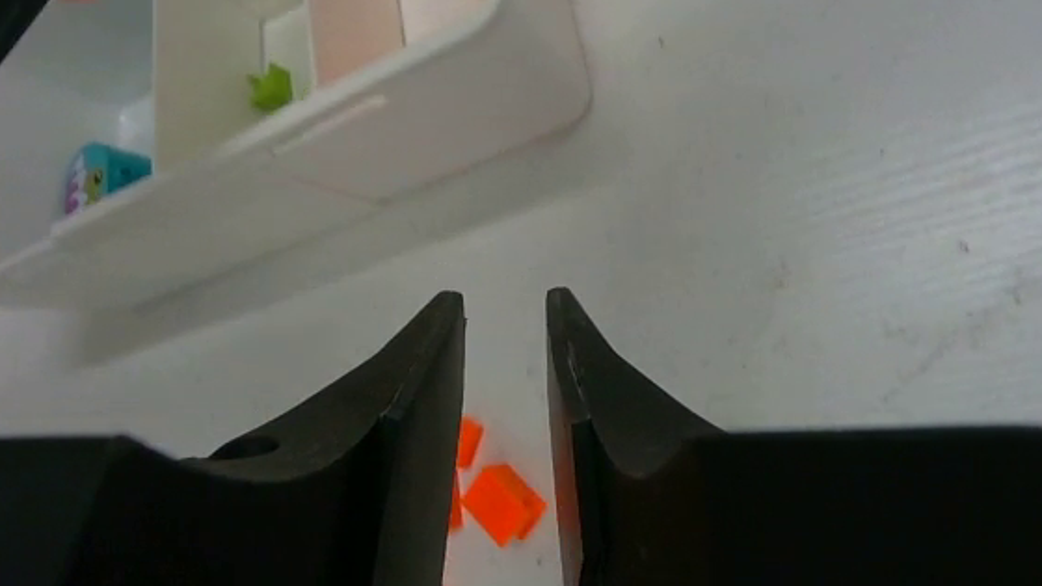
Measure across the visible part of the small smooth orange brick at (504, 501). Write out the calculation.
Actual size ≈ 2.0 cm
Endpoints: (481, 525), (525, 482)
Size in pixels = sqrt((525 - 481)^2 + (525 - 482)^2) = 62 px
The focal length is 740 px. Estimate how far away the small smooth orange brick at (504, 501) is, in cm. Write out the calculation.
Depth = focal length * actual size / size in pixels = 740 * 2.0 / 62 = 23.9 cm
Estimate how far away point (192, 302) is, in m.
0.367
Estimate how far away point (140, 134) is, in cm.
41.8
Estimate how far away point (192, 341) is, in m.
0.361
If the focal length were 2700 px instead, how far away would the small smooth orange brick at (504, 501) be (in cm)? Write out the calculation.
Depth = focal length * actual size / size in pixels = 2700 * 2.0 / 62 = 87.1 cm
